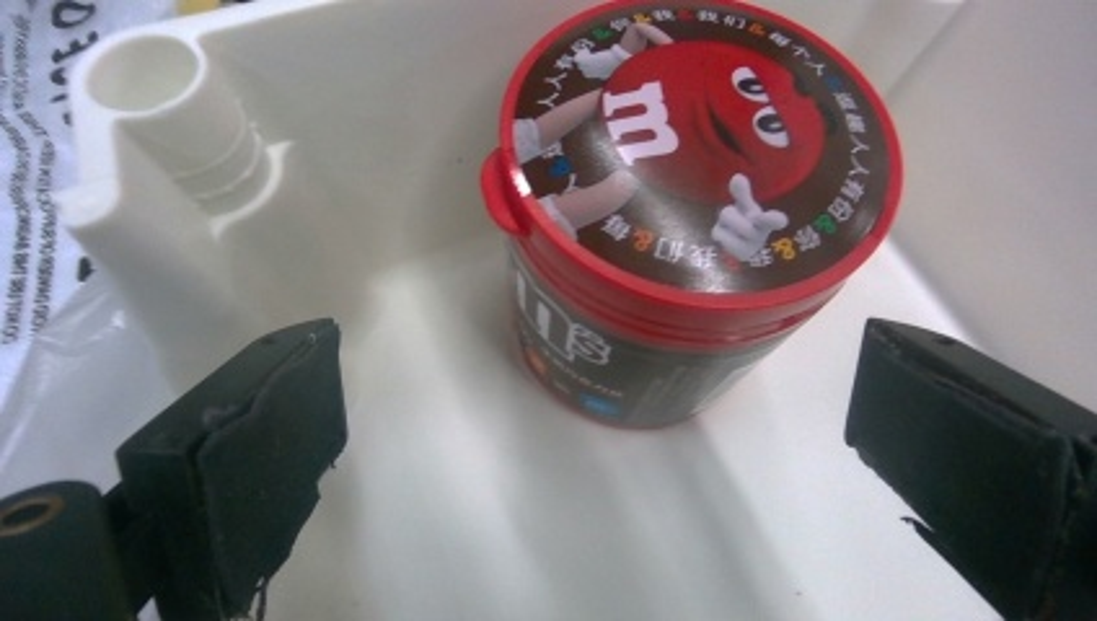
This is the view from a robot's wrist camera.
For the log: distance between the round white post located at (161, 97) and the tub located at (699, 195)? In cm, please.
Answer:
around 8.2 centimeters
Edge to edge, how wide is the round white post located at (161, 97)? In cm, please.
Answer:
around 1.6 centimeters
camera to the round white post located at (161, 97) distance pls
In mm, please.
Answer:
around 84 millimeters
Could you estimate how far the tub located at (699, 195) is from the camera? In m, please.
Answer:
around 0.081 meters
